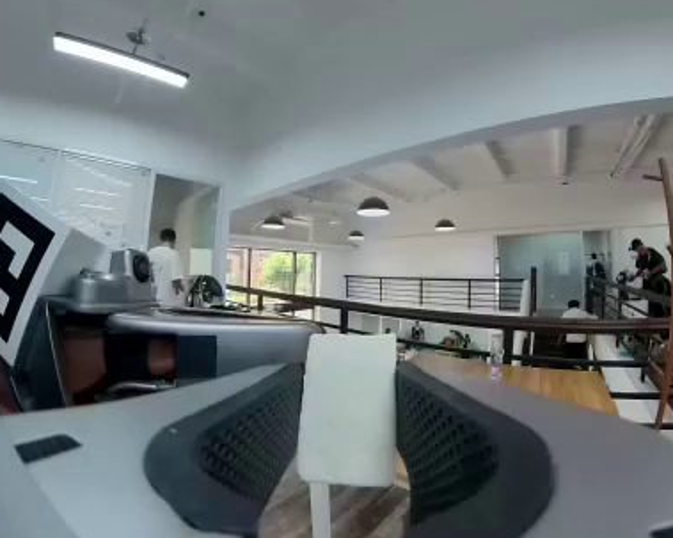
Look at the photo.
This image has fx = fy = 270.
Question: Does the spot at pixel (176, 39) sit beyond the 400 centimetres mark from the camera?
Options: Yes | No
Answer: No

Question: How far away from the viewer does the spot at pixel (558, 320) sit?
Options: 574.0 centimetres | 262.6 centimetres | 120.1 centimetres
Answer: 120.1 centimetres

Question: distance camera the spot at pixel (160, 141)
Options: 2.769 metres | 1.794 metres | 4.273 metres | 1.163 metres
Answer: 2.769 metres

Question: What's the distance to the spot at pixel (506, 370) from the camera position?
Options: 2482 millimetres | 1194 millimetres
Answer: 1194 millimetres

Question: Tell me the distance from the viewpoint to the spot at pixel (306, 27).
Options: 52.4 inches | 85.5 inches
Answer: 85.5 inches

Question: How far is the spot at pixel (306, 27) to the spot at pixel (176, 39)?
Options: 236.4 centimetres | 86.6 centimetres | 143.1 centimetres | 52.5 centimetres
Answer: 143.1 centimetres

